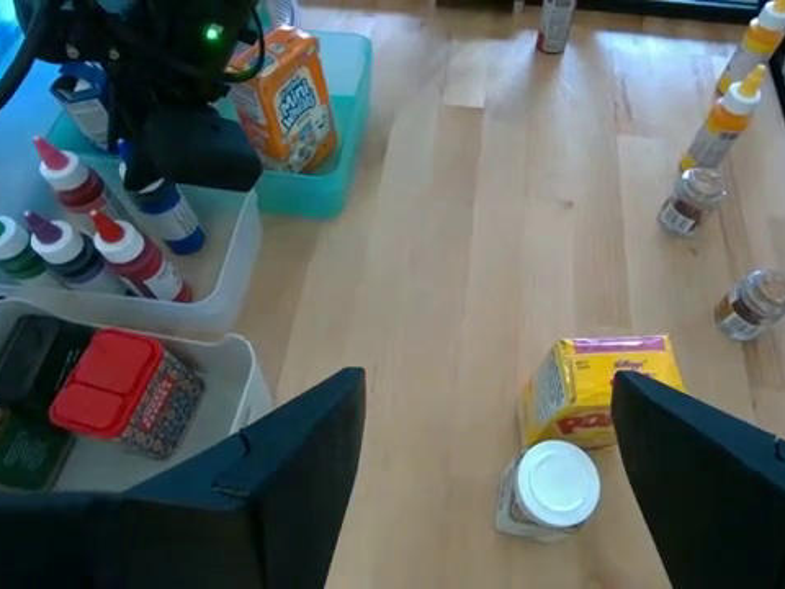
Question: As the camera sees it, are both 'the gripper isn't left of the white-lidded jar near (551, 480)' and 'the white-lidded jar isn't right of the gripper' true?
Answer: no

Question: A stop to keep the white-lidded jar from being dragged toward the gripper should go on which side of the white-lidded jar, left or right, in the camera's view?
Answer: left

